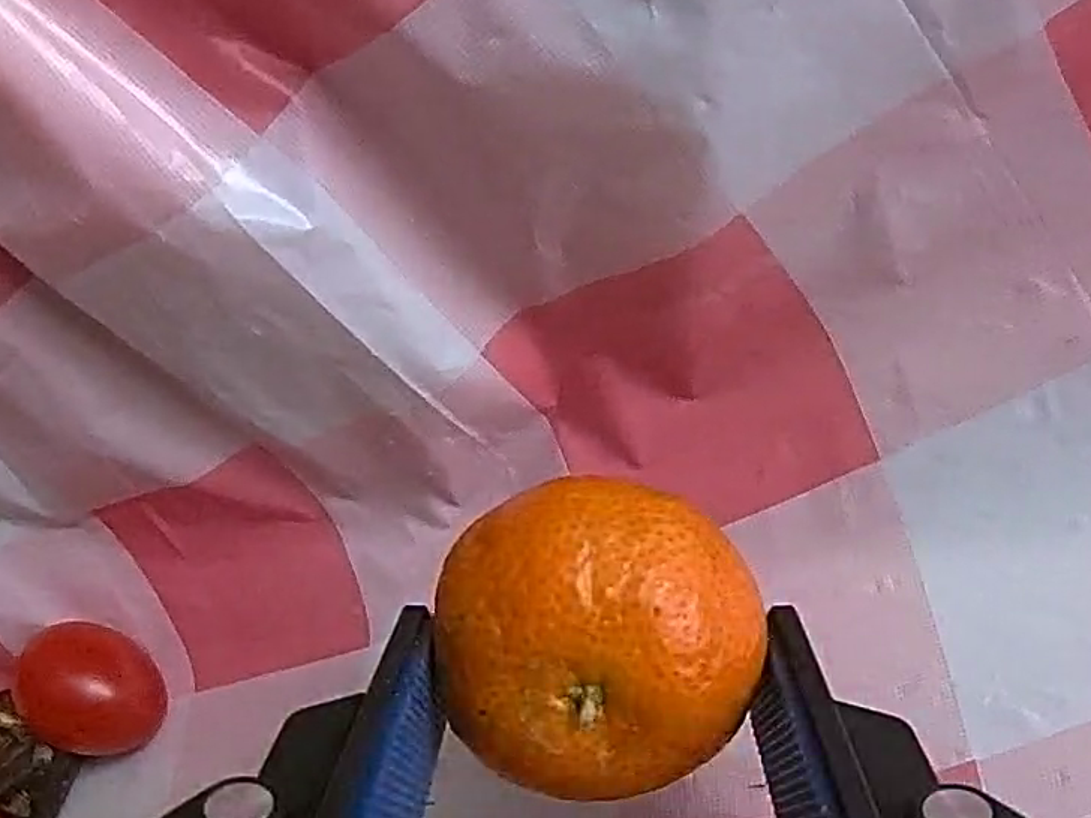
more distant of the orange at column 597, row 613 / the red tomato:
the red tomato
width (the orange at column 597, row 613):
1.6 inches
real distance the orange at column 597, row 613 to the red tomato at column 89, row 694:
6.3 inches
